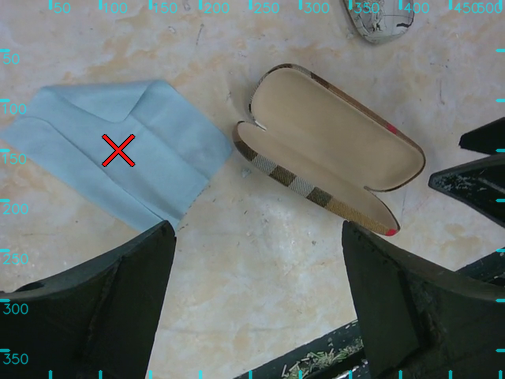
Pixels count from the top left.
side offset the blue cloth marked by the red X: left 10.7 cm
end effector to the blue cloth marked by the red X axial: 9.1 cm
